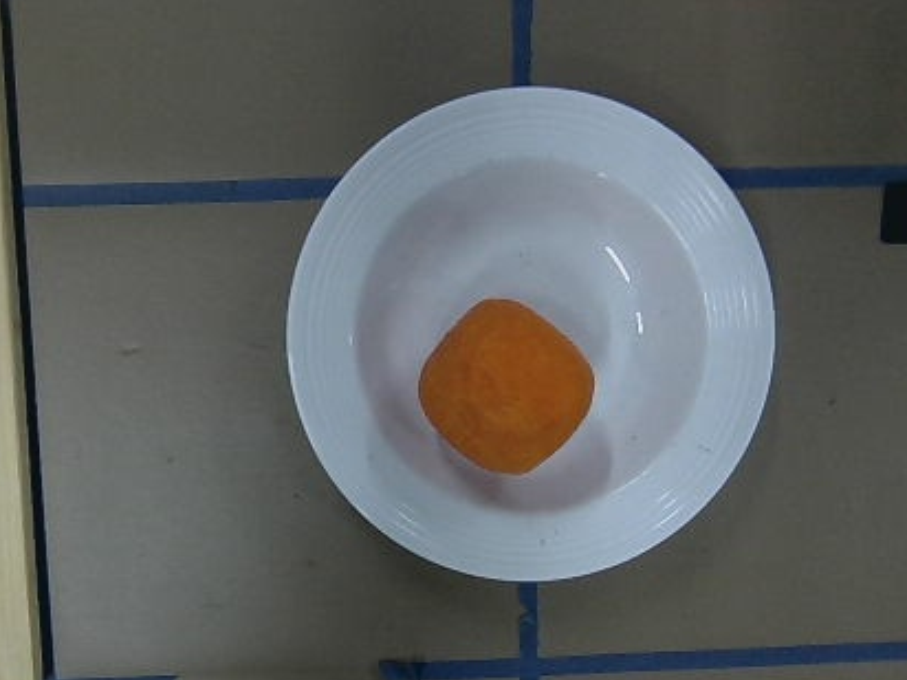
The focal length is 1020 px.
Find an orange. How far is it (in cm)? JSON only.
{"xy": [507, 384], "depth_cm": 43.3}
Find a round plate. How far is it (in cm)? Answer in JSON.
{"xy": [551, 199], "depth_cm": 47.2}
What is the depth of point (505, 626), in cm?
51.3
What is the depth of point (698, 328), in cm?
47.5
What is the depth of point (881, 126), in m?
0.49
